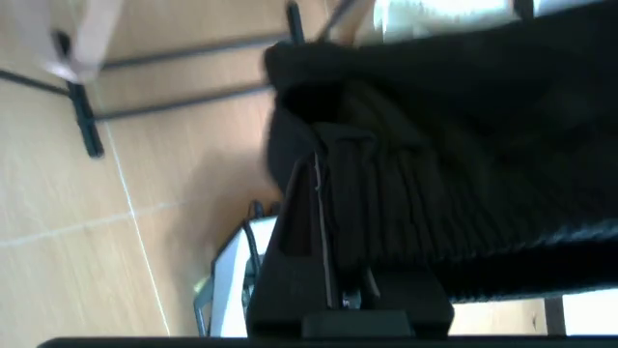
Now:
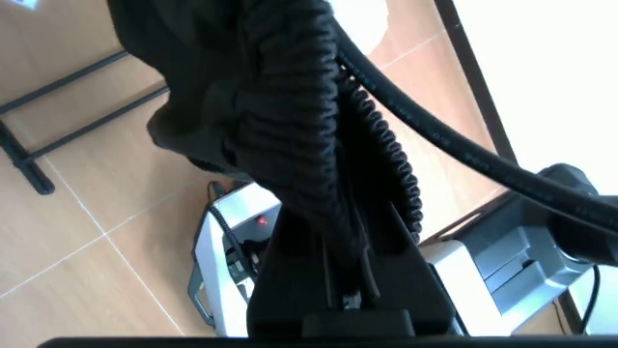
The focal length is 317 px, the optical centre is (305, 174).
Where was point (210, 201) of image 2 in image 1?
[248, 219]
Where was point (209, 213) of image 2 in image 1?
[242, 229]
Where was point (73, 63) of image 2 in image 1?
[163, 45]
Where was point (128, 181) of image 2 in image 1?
[173, 169]
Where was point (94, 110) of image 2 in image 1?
[165, 93]
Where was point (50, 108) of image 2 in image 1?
[127, 80]
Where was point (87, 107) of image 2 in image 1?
[160, 89]
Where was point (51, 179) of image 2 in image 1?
[104, 145]
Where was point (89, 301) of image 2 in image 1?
[94, 273]
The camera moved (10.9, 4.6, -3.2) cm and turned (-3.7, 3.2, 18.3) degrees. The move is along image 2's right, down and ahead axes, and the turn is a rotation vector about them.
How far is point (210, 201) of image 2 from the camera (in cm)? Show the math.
Match in image 1: (248, 219)
Lens distortion: small
Corrected for the turn = (248, 219) rotated by (3.7, -3.2, -18.3) degrees = (244, 217)
Disparity in x = 244 − 210 = 34 px
Pixels from centre = 244 − 305 = -61 px
Depth = (focal length × move right − pixels from centre × move ahead) / disparity = (317 × 10.9 − (-61) × (-3.2)) / 34 = (3455.3 − 195.2) / 34 = 3260.1 / 34 = 95.9 cm
